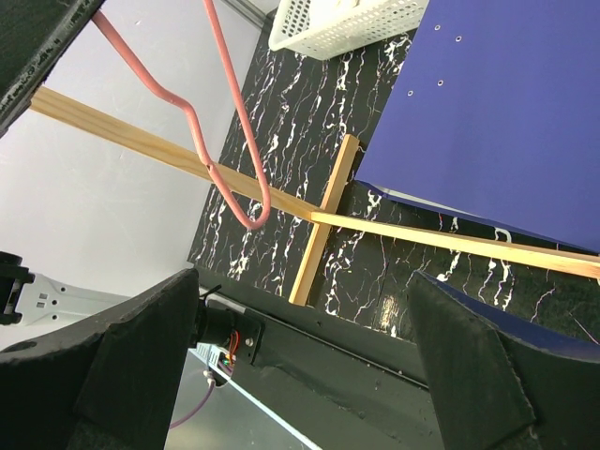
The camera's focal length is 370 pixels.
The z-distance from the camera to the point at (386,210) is 49.9 cm.
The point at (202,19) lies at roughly 91.5 cm from the camera.
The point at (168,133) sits 88.6 cm from the camera.
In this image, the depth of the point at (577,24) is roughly 34.7 cm.
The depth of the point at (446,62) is 41.1 cm.
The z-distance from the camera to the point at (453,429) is 10.4 cm.
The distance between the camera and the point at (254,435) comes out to 55.7 cm.
